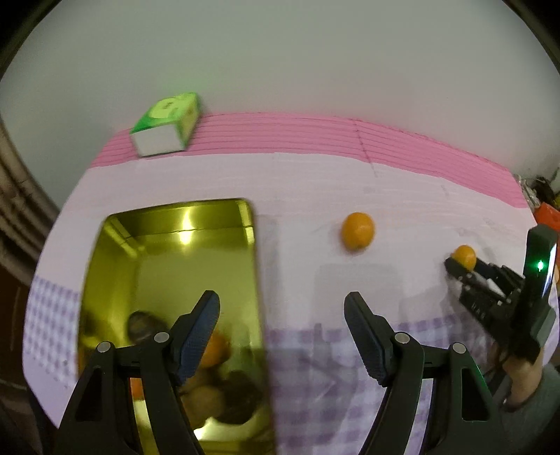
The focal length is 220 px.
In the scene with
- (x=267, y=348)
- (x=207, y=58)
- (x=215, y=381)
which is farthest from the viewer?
(x=207, y=58)

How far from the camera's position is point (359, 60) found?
272 mm

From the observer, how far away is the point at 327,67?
11.60 inches

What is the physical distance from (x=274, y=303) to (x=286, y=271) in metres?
0.034

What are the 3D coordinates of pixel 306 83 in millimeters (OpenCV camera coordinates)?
(48, -288, 326)

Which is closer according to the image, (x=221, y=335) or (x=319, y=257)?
(x=221, y=335)

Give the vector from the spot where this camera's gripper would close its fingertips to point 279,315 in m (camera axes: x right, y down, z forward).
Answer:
(-0.001, 0.037, 0.056)

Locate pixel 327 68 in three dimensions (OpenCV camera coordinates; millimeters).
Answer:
(85, -306, 298)

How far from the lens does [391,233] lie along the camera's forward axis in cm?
23.9

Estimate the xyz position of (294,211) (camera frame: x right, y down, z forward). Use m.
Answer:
(0.017, -0.029, 0.250)

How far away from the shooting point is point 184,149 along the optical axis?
12.47 inches

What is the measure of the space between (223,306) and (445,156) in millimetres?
509

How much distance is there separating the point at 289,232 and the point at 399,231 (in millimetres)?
140

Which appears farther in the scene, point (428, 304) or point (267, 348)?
point (428, 304)

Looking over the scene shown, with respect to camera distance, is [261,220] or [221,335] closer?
[221,335]

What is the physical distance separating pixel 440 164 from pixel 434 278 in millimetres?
275

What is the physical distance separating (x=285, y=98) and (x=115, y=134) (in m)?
0.421

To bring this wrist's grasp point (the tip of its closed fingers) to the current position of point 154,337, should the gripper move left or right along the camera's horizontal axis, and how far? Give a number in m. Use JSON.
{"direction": "left", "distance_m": 0.050}

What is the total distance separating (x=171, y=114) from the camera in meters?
0.275

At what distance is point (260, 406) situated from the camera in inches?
5.52

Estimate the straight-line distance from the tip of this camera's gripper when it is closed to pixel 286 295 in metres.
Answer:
0.070

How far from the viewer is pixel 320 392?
14.9 centimetres

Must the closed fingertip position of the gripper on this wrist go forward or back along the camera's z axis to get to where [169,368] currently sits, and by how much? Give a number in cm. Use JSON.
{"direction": "back", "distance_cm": 7.2}

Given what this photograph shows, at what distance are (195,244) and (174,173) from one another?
13.7 cm

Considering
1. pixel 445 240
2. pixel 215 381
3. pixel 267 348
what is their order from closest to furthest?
pixel 215 381 → pixel 267 348 → pixel 445 240

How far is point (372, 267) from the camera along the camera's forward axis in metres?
0.215

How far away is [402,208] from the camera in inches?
10.33
